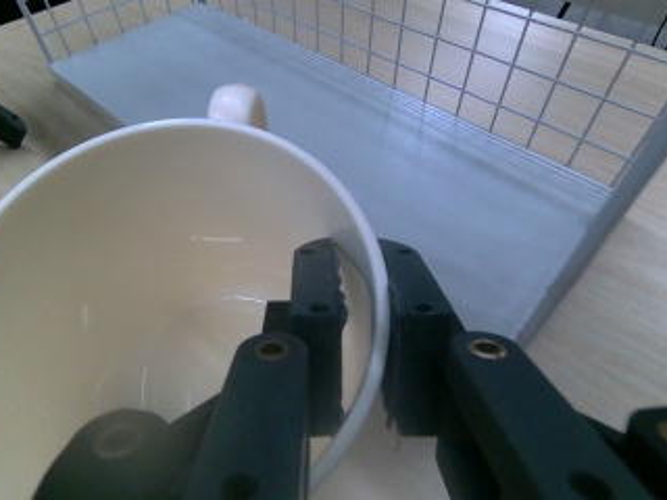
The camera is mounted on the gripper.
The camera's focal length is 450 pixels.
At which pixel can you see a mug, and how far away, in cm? (130, 313), 16.9 cm
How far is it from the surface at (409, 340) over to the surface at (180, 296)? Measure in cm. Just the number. 12.9
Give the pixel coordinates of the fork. Can't see any fork.
